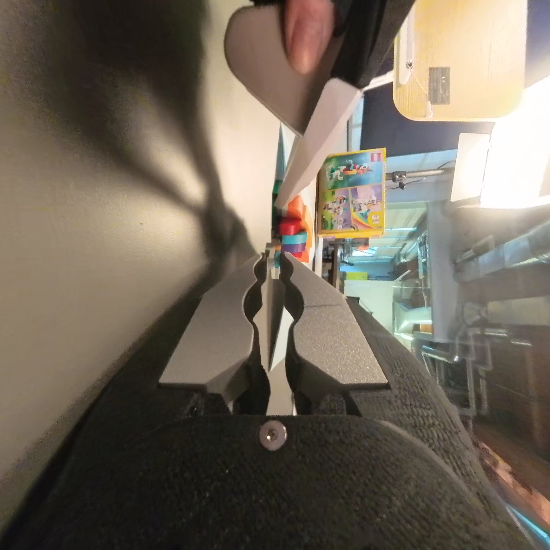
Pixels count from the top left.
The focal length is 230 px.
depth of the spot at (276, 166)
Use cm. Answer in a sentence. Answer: Looking through the camera, the spot at (276, 166) is about 22.7 centimeters away.
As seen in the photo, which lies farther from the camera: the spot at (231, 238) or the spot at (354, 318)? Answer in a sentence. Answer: Checking the spot at (231, 238) against the spot at (354, 318), the farther from the camera turns out to be the spot at (231, 238).
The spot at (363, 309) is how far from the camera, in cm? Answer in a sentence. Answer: Seen from the camera, the spot at (363, 309) lies at a depth of 9.0 centimeters.
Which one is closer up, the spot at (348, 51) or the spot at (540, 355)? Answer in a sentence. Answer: Between the spot at (348, 51) and the spot at (540, 355), the lens is nearest to the spot at (348, 51).
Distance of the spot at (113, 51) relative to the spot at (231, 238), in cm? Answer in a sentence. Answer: The straight-line distance between the spot at (231, 238) and the spot at (113, 51) is 8.9 centimeters.
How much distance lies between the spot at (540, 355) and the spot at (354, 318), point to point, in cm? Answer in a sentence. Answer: Taking depth into account, the spot at (540, 355) and the spot at (354, 318) are 443.5 centimeters apart.
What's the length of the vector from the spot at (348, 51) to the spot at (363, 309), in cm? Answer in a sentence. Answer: The spot at (348, 51) and the spot at (363, 309) sit about 9.5 centimeters from each other.
